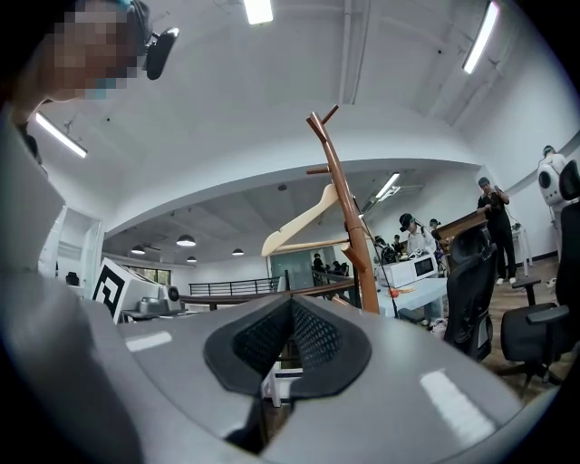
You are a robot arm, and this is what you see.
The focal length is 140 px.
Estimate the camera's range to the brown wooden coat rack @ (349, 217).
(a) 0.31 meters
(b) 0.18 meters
(a)
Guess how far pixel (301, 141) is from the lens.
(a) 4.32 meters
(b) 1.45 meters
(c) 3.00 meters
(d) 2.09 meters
(b)
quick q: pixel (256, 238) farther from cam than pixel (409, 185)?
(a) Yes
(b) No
(a)
